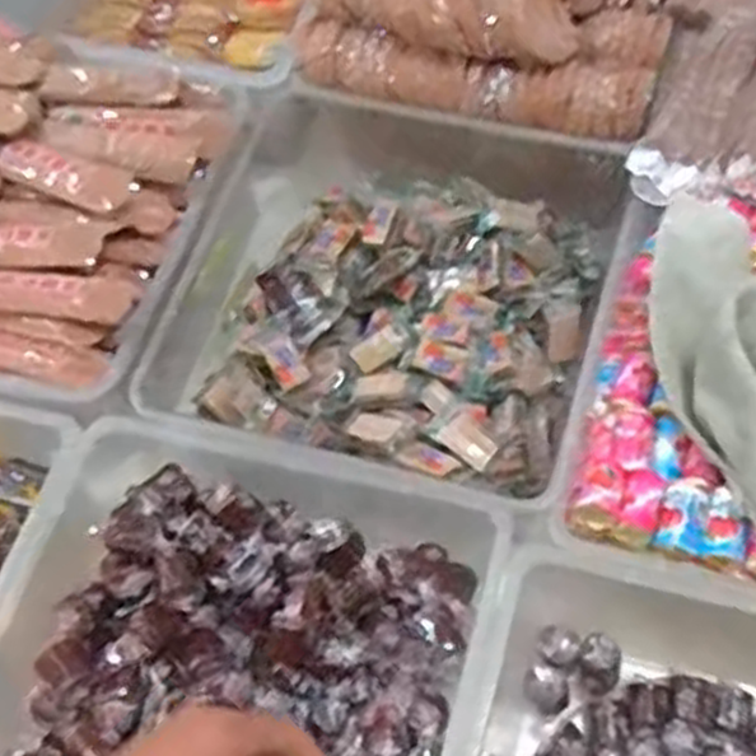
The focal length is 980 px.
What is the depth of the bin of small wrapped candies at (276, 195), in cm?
74.9
